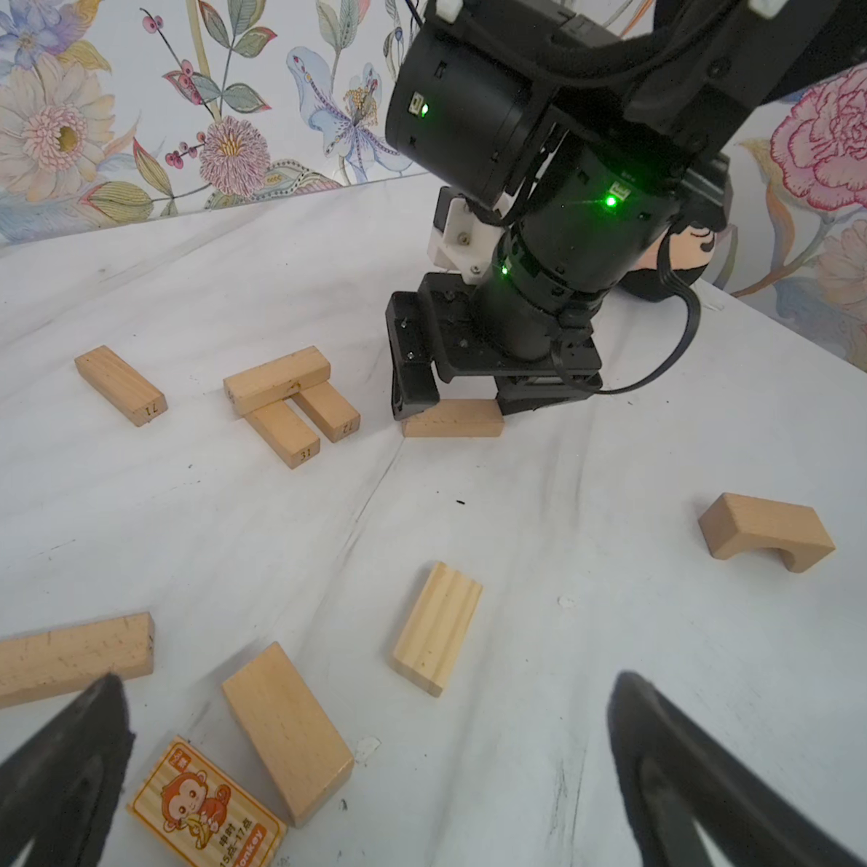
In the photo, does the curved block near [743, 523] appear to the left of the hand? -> no
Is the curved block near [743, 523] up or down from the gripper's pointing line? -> It's down.
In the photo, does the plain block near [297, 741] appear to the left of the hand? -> yes
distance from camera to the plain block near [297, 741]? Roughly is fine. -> Its depth is about 0.20 meters.
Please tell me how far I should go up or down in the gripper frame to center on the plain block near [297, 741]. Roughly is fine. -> Offset is 0.11 meters down.
